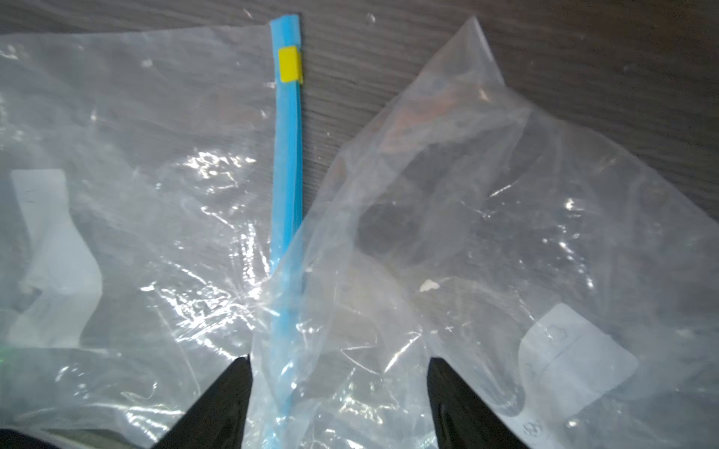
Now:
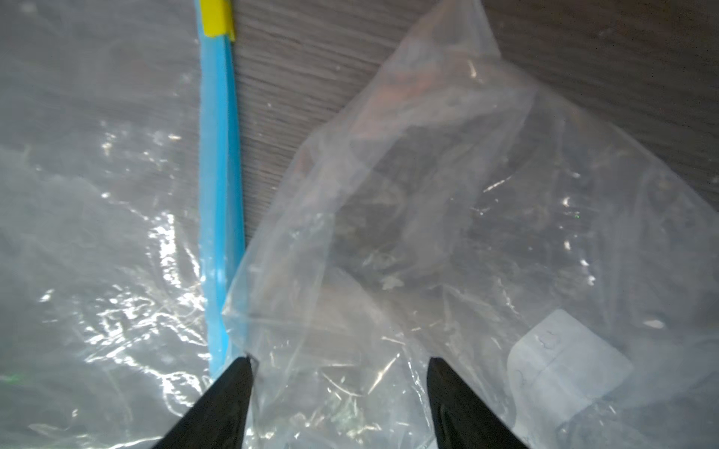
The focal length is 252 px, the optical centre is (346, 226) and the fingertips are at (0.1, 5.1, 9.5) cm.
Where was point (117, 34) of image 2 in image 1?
[212, 82]
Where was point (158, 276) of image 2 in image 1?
[235, 274]
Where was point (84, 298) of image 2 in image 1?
[178, 289]
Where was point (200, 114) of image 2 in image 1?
[274, 143]
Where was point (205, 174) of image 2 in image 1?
[276, 191]
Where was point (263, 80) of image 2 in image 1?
[324, 114]
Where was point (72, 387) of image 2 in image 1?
[157, 363]
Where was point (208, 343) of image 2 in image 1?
[271, 331]
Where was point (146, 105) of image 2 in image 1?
[231, 136]
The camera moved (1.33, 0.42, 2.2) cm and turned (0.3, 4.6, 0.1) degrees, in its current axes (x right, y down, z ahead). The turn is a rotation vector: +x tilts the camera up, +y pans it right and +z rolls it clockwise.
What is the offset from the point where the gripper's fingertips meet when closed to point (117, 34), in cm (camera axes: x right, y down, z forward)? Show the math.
Match in image 1: (212, 82)
Lens distortion: small
Without the rotation = (212, 82) rotated by (-0.3, -4.6, -0.1) degrees = (185, 77)
Shift in x = 185 − 117 = 68 px
Pixels from centre = 185 − 346 = -161 px
Depth = (focal length × move right − pixels from centre × move ahead) ÷ shift = (252 × 1.33 − (-161) × 2.2) ÷ 68 = (335.16 − (-354.2)) ÷ 68 = 689.36 ÷ 68 = 10.1 cm
Right of the camera ≈ -9.2 cm
Down from the camera ≈ -7.2 cm
Offset = (right, down, depth) − fingertips = (-9.2, -7.2, 10.1) − (0.1, 5.1, 9.5) = (-9.3, -12.3, 0.6) cm
Between the fingers? no
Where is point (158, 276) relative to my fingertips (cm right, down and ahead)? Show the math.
Match in image 1: (235, 274)
Lens distortion: small
Without the rotation = (235, 274) rotated by (-0.3, -4.6, -0.1) degrees = (210, 278)
Shift in x = 210 − 158 = 52 px
Pixels from centre = 210 − 346 = -136 px
Depth = (focal length × move right − pixels from centre × move ahead) ÷ shift = (252 × 1.33 − (-136) × 2.2) ÷ 52 = (335.16 − (-299.2)) ÷ 52 = 634.36 ÷ 52 = 12.2 cm
Right of the camera = (x − centre x) × depth ÷ focal length = (158 − 346) × 12.2 ÷ 252 = -9.1 cm
Down from the camera = (y − centre y) × depth ÷ focal length = (276 − 226) × 12.2 ÷ 252 = 2.4 cm
Offset = (right, down, depth) − fingertips = (-9.1, 2.4, 12.2) − (0.1, 5.1, 9.5) = (-9.2, -2.7, 2.7) cm
Between the fingers? no
